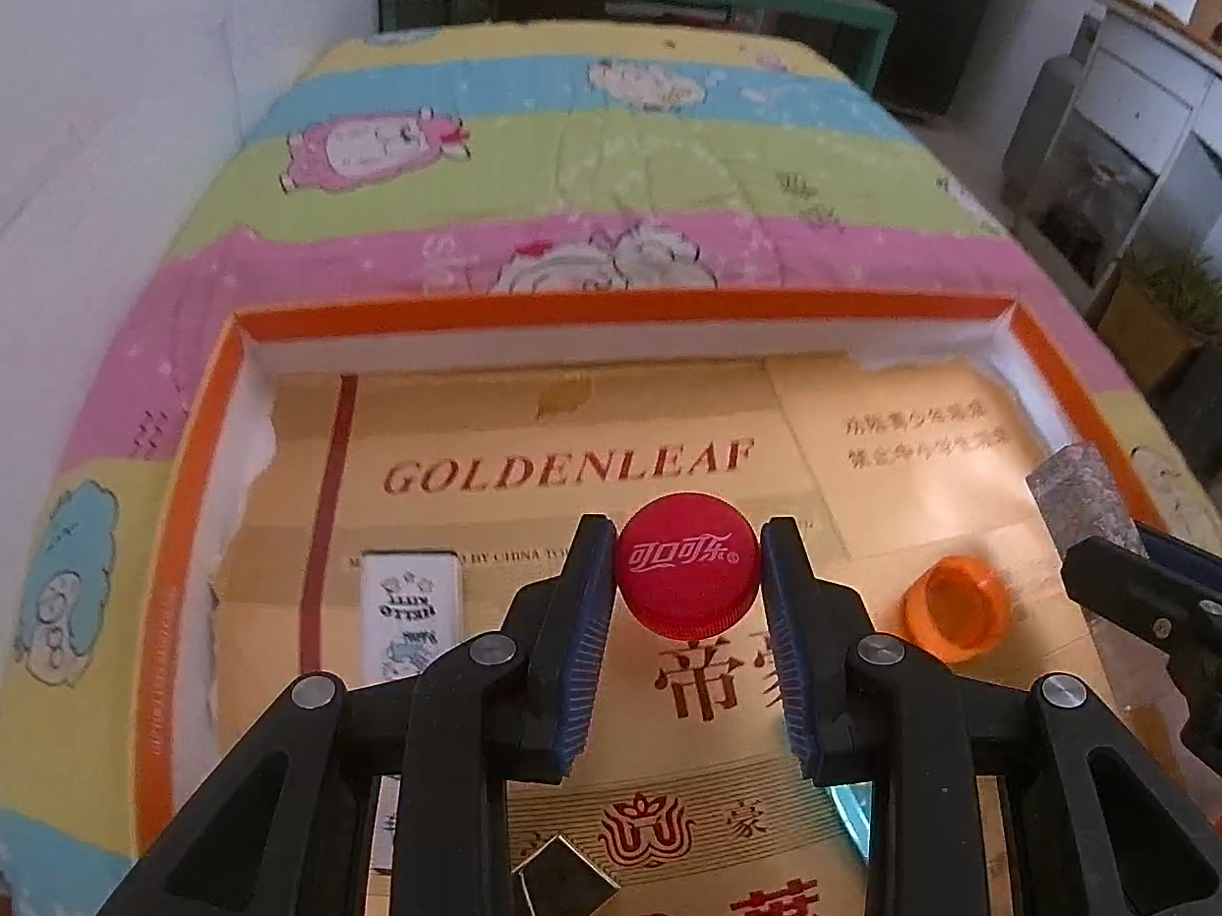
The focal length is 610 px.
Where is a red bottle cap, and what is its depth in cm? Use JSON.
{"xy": [690, 552], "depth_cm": 11.3}
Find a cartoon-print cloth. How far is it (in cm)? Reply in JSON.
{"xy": [498, 157], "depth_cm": 30.5}
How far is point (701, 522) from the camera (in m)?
0.117
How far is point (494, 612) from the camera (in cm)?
13.8
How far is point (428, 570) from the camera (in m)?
0.129
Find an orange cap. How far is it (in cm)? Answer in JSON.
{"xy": [958, 605], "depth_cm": 15.4}
